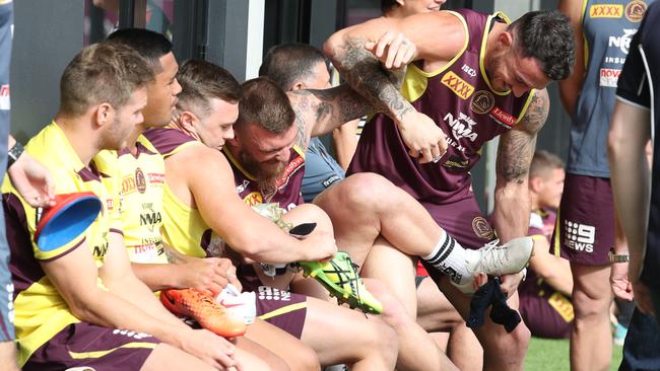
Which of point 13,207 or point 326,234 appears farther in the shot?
point 326,234

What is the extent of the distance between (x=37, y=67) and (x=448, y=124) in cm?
213

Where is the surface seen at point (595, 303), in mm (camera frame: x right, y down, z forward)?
(1230, 548, 10758)

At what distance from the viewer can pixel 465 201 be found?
1059 centimetres

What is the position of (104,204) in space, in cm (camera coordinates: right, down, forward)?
(-70, 6, 719)

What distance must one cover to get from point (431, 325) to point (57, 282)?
3.92 metres

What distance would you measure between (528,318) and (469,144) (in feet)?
15.9

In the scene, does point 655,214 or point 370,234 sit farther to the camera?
point 370,234

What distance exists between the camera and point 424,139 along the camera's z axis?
9227 mm

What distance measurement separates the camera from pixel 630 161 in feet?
21.6

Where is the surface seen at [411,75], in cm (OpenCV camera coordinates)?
(36, -48, 1016)

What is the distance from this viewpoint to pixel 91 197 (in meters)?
6.26

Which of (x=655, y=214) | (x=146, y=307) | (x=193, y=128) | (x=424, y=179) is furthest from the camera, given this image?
(x=424, y=179)

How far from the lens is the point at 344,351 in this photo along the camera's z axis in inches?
334

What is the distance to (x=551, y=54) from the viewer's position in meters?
9.51

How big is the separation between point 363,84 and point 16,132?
171 centimetres

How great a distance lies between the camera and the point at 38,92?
891 centimetres

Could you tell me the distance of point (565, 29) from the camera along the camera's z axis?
9664 mm

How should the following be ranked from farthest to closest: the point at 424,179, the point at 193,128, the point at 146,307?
1. the point at 424,179
2. the point at 193,128
3. the point at 146,307

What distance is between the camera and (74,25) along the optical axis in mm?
9195

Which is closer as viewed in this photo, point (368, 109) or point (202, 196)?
point (202, 196)

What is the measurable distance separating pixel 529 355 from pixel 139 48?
6.24 m

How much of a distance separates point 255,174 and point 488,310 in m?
1.43
